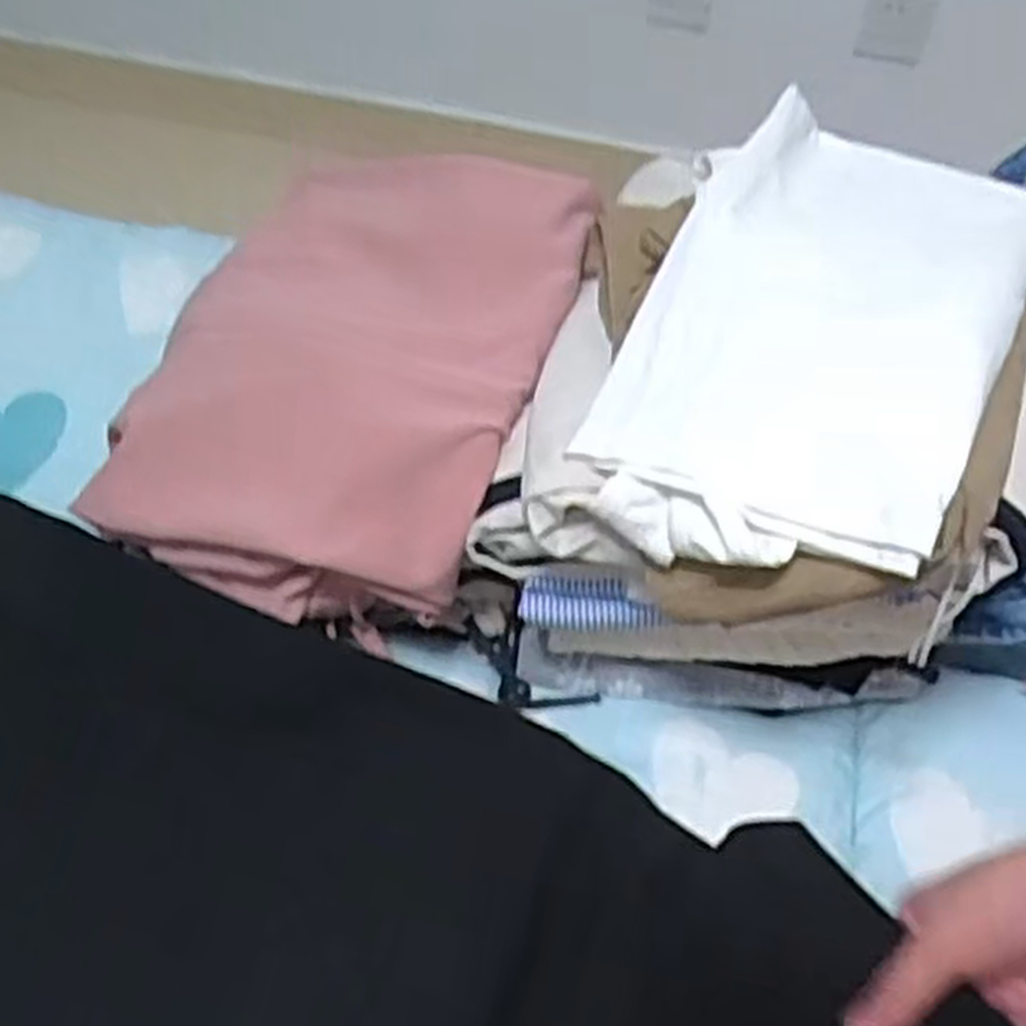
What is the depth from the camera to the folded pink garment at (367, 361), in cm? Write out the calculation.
Edges: (454, 155), (265, 615)
Physical size parallel to the image plane ≈ 31.4 cm
Apparent size = √((454 − 265)² + (615 − 155)²) = 497 px
Focal length ≈ 1120 px
Depth = focal length × physical size / apparent size = 1120 × 31.4 / 497 = 70.8 cm
